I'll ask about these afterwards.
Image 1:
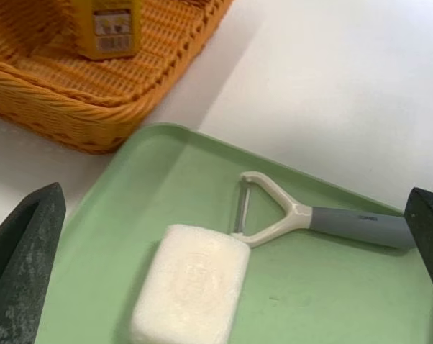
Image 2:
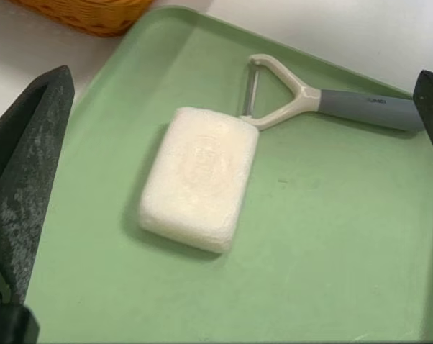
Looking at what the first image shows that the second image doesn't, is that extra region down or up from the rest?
up
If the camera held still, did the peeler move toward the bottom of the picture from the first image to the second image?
no
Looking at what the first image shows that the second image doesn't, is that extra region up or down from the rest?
up
